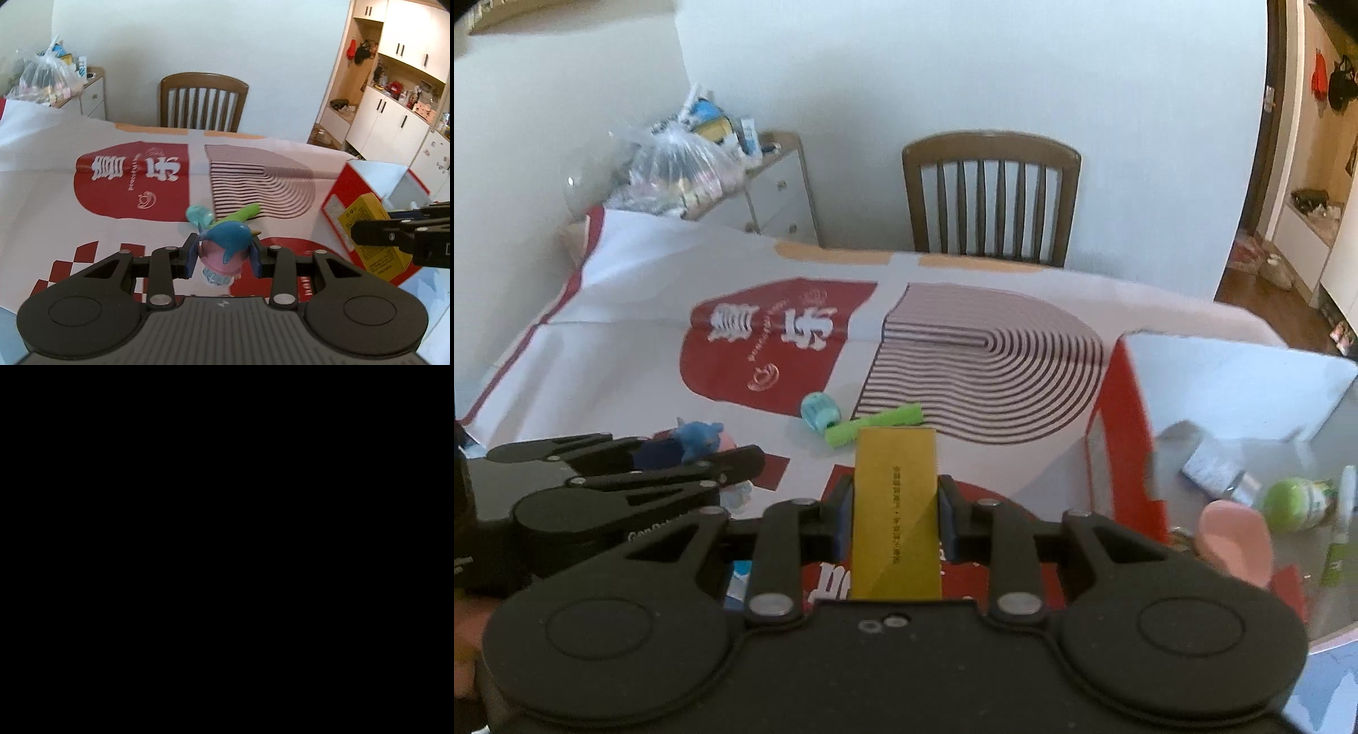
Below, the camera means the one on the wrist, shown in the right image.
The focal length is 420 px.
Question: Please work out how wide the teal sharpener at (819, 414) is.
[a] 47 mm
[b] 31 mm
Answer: b

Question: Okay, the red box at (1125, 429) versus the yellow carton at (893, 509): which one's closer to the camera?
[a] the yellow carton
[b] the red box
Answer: a

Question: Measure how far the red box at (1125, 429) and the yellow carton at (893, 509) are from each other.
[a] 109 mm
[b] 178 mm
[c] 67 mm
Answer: b

